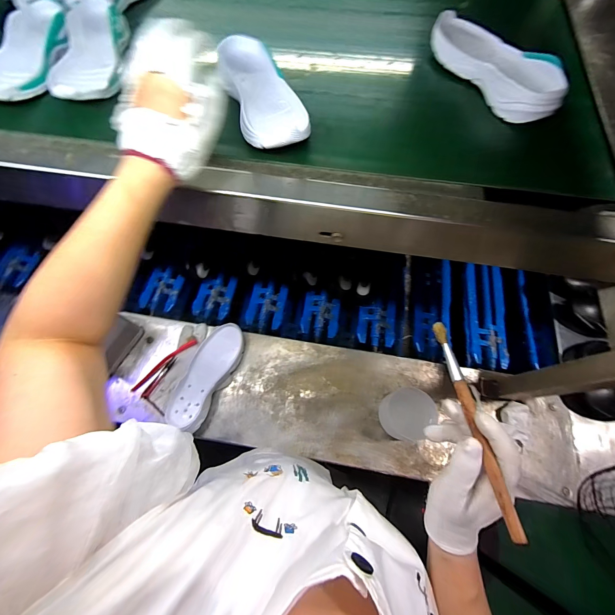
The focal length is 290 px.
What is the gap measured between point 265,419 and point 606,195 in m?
0.644

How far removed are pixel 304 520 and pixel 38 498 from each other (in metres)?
0.195

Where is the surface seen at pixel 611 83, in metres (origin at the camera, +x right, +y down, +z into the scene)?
(0.459, -0.338, 0.442)

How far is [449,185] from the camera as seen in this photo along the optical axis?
374mm

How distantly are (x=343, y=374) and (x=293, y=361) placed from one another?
11.6 centimetres

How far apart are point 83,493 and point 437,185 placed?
0.440 metres

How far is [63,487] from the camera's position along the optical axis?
15.0 cm

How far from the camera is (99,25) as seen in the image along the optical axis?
18.47 inches

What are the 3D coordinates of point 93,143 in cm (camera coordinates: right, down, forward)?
(-29.6, -22.7, 40.4)

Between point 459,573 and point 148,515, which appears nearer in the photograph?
point 148,515

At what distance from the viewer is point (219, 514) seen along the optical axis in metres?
0.225

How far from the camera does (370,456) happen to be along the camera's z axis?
588 millimetres

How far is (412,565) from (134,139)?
0.500 meters

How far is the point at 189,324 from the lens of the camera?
0.697 metres

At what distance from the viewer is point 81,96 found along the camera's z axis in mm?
396

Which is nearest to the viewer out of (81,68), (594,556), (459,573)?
(459,573)

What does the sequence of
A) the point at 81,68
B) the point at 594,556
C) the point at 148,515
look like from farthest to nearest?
the point at 594,556, the point at 81,68, the point at 148,515

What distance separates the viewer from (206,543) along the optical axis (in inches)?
7.82

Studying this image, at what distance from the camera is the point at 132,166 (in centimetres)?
28.9

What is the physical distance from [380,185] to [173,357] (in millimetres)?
561

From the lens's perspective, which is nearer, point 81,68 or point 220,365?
point 81,68

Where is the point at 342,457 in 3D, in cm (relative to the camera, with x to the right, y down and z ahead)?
(7.0, 30.0, 58.6)

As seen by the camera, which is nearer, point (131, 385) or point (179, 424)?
point (179, 424)
